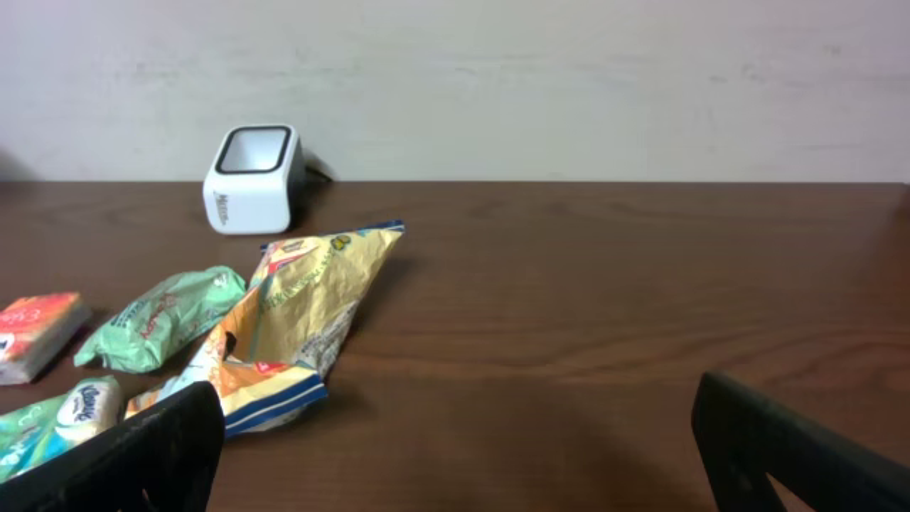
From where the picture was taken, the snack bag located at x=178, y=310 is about 343mm away.
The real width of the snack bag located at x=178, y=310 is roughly 47mm.
